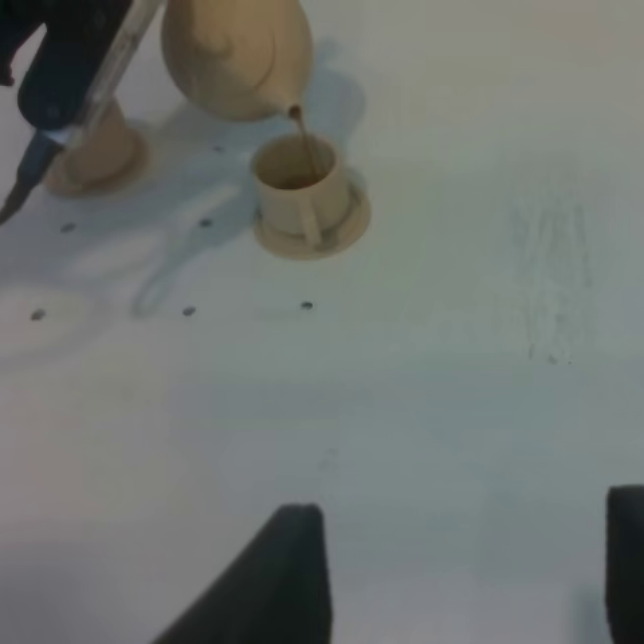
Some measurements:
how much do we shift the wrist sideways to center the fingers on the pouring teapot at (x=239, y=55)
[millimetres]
left: 79 millimetres
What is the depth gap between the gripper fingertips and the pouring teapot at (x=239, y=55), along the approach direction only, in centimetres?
29.6 centimetres
